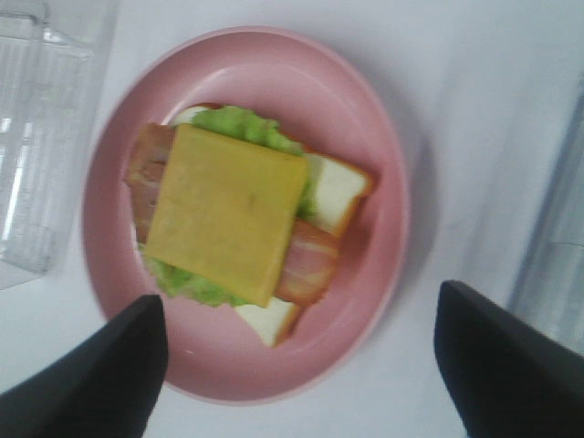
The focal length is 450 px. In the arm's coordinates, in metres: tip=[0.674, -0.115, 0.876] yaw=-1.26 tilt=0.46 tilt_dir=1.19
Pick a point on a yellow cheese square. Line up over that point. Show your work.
Yellow cheese square: at (230, 195)
Going straight down, the gripper lands at: (373, 243)
Error right in the picture ≈ -0.071 m
Error up in the picture ≈ 0.025 m
Picture right, in the arm's axes = (cos(yaw), sin(yaw)) = (cos(-1.26), sin(-1.26)) = (0.306, -0.952)
Picture up, in the arm's axes = (-sin(yaw), cos(yaw)) = (0.952, 0.306)
Move = error right × picture right + error up × picture up = -0.071 × (0.306, -0.952) + 0.025 × (0.952, 0.306) = (0.002, 0.075) m
Target = tip + move = (0.674, -0.115) + (0.002, 0.075) = (0.676, -0.040) m
Length of the move = √(0.002² + 0.075²) = 0.075 m
Already lined up (within 0.02 m)? 0.075 ≥ 0.02, so no
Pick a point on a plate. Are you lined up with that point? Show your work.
Plate: at (270, 70)
Going straight down, the gripper lands at: (373, 243)
Error right in the picture ≈ -0.064 m
Error up in the picture ≈ 0.096 m
Picture right, in the arm's axes = (cos(yaw), sin(yaw)) = (cos(-1.26), sin(-1.26)) = (0.306, -0.952)
Picture up, in the arm's axes = (-sin(yaw), cos(yaw)) = (0.952, 0.306)
Move = error right × picture right + error up × picture up = -0.064 × (0.306, -0.952) + 0.096 × (0.952, 0.306) = (0.072, 0.090) m
Target = tip + move = (0.674, -0.115) + (0.072, 0.090) = (0.746, -0.025) m
Length of the move = √(0.072² + 0.090²) = 0.115 m
Lined up (within 0.02 m)? 0.115 ≥ 0.02, so no
